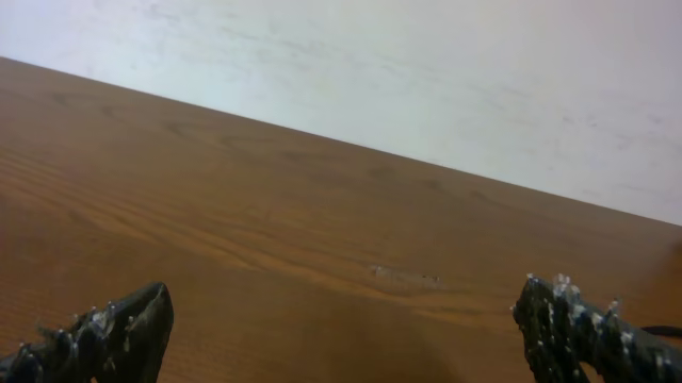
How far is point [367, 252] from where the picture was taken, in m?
0.374 meters
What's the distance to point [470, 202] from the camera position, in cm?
50.8 centimeters
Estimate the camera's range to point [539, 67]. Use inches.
20.8 inches
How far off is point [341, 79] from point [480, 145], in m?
0.265 meters
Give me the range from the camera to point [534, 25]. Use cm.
50.2 centimeters
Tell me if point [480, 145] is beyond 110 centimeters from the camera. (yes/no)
No
